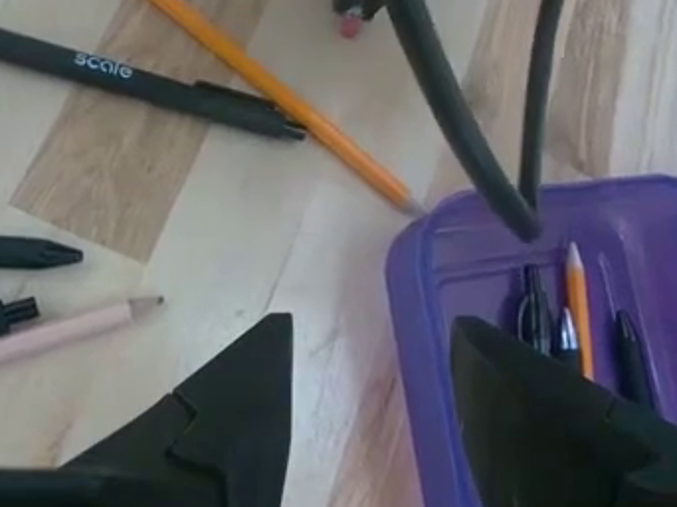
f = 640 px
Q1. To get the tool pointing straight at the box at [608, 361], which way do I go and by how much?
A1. You'd go 11.3 centimetres to the right and 9.0 centimetres down.

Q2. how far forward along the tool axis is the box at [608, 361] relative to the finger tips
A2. About 13.6 centimetres.

